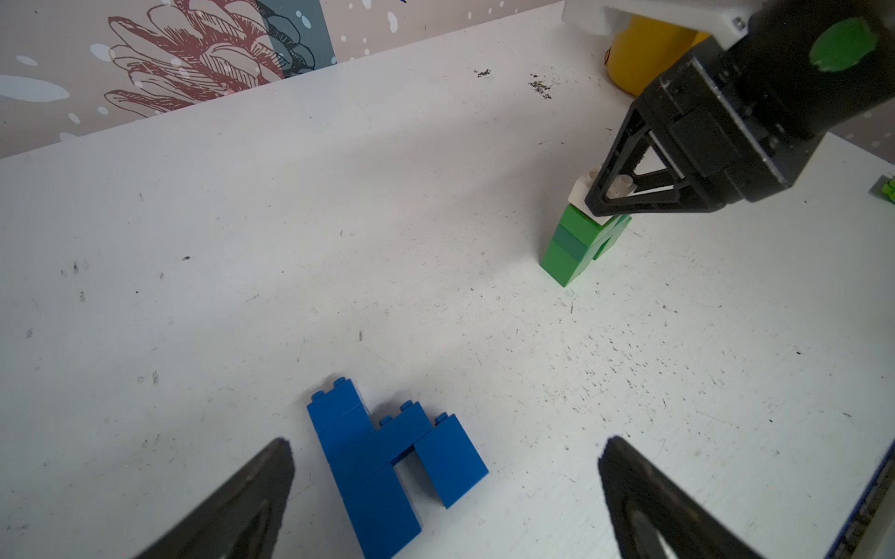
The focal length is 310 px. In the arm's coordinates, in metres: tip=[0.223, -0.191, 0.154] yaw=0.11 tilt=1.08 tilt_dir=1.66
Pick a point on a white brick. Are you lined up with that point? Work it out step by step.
White brick: at (581, 190)
Where the gripper would land if lowered straight down: (440, 479)
Offset right in the image ~ 0.103 m
Offset up in the image ~ 0.164 m
Image right, in the arm's axes = (cos(yaw), sin(yaw)) = (cos(0.11), sin(0.11)) = (0.994, 0.110)
Image up, in the arm's axes = (-sin(yaw), cos(yaw)) = (-0.110, 0.994)
Move = offset right * image right + offset up * image up = 0.103 * (0.994, 0.110) + 0.164 * (-0.110, 0.994) = (0.084, 0.174) m
New position = tip + move = (0.223, -0.191) + (0.084, 0.174) = (0.307, -0.017) m
Distance to move = sqrt(0.084**2 + 0.174**2) = 0.193 m
Lined up (within 0.02 m)? 0.193 >= 0.02, so no
